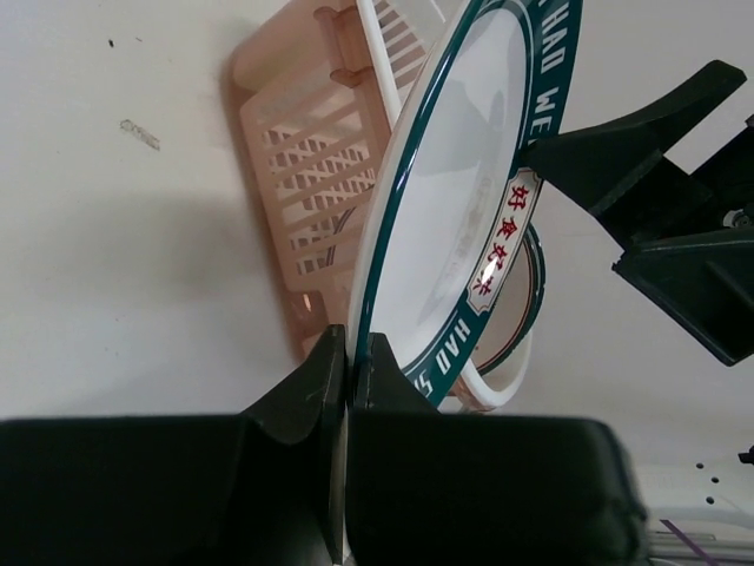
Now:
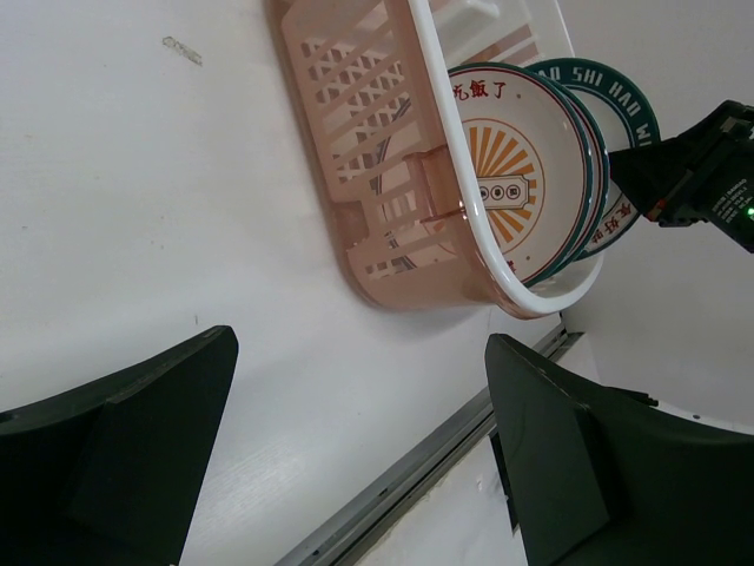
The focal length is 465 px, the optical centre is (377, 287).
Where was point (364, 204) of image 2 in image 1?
[325, 296]
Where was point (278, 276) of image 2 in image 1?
[235, 372]
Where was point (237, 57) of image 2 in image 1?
[195, 140]
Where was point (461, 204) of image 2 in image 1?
hidden
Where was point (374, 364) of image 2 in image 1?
hidden
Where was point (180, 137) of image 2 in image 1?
[138, 227]
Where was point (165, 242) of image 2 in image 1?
[120, 346]
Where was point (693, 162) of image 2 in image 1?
moved
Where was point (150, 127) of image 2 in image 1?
[106, 218]
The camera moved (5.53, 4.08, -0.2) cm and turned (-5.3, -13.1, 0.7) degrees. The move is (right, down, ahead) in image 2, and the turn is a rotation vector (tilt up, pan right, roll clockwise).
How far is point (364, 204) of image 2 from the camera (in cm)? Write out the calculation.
Match in image 1: (325, 296)
Lens distortion: small
Without the rotation = (325, 296) rotated by (5.3, 13.1, -0.7) degrees = (432, 253)
Disparity in x = 432 - 364 = 68 px
Pixels from centre = 432 - 377 = 55 px
Depth = (focal length * move right - pixels from centre * move ahead) / disparity = (465 * 5.53 - 55 * (-0.2)) / 68 = (2571.45 - (-11)) / 68 = 2582.45 / 68 = 38.0 cm
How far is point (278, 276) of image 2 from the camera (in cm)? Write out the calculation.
Match in image 1: (235, 372)
Lens distortion: small
Without the rotation = (235, 372) rotated by (5.3, 13.1, -0.7) degrees = (347, 326)
Disparity in x = 347 - 278 = 69 px
Pixels from centre = 347 - 377 = -30 px
Depth = (focal length * move right - pixels from centre * move ahead) / disparity = (465 * 5.53 - (-30) * (-0.2)) / 69 = (2571.45 - 6) / 69 = 2565.45 / 69 = 37.2 cm
